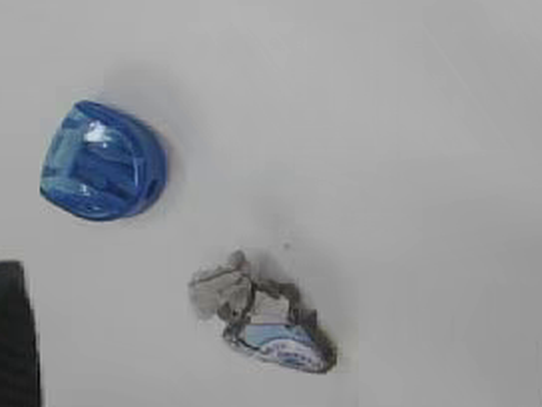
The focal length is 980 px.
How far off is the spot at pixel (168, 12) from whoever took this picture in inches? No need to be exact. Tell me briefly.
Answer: I'd estimate 13 inches.
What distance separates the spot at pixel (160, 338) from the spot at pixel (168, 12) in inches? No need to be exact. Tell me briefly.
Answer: Roughly 4 inches in a straight line.
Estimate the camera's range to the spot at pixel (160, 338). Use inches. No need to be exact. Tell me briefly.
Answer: 14 inches or so.
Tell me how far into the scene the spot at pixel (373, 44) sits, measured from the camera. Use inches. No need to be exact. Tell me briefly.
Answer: Roughly 13 inches from the viewpoint.
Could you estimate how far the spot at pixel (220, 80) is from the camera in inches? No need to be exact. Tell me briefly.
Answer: I'd say 13 inches.
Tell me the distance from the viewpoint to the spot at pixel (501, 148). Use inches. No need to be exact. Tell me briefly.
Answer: I'd estimate 12 inches.
